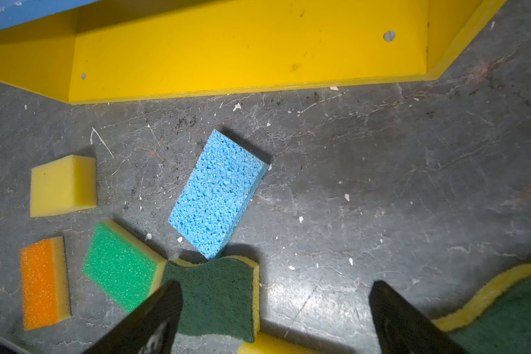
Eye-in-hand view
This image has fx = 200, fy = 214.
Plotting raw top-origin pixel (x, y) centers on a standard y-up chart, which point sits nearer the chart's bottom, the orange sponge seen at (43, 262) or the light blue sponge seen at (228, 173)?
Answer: The light blue sponge.
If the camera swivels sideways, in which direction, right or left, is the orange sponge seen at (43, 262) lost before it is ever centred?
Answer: Right.
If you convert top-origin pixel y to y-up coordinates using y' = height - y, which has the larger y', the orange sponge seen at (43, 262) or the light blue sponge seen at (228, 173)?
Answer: The light blue sponge.
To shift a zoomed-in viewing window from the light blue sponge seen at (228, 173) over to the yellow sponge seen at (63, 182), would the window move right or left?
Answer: Left.
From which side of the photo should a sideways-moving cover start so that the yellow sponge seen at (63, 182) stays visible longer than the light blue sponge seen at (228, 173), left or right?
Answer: Right.
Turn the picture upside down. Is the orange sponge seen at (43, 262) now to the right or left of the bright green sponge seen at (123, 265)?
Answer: Right.
